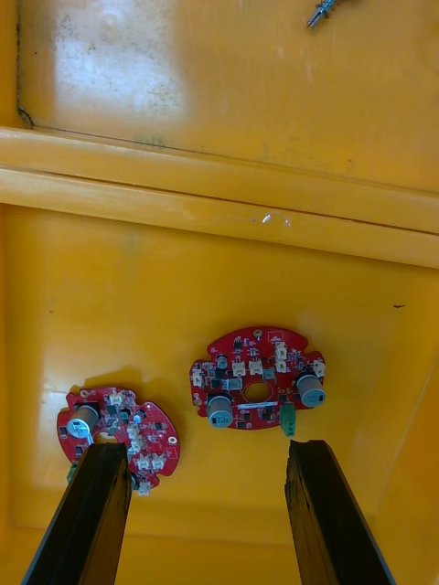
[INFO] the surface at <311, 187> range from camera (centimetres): 15.6
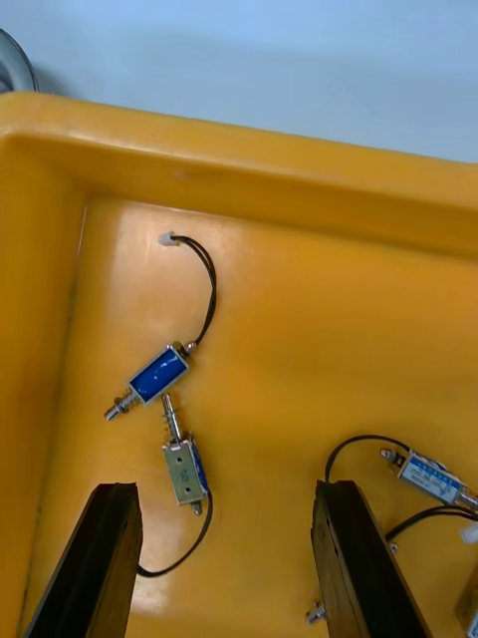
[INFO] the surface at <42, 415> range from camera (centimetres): 19.7
